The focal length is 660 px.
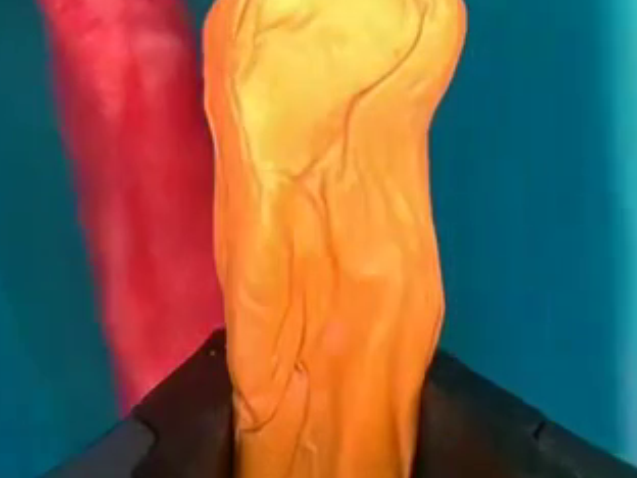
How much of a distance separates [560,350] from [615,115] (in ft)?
0.23

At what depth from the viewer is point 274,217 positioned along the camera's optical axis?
0.08 meters

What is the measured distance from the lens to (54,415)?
183 millimetres

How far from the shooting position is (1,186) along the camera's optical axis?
158 millimetres

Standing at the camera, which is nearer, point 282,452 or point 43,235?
point 282,452

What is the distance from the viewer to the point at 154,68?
130mm

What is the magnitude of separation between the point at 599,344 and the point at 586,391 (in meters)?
0.02

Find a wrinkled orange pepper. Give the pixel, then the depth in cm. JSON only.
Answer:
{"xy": [327, 254], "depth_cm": 8.3}

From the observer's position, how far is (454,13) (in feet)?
0.28

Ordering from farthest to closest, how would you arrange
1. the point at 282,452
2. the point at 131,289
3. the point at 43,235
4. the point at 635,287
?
the point at 635,287 → the point at 43,235 → the point at 131,289 → the point at 282,452

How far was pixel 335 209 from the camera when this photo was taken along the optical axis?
0.271 feet

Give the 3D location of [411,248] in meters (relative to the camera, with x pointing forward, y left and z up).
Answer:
(0.084, -0.011, -0.001)

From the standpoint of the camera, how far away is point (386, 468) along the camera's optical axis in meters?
0.08

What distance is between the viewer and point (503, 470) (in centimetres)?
6.3

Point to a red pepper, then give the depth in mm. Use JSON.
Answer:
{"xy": [123, 152], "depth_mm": 134}

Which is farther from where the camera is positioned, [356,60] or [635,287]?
[635,287]

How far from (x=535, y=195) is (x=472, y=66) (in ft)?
0.13

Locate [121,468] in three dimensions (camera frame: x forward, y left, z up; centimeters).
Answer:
(6.0, 1.9, -2.2)

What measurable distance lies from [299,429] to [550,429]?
0.03 meters
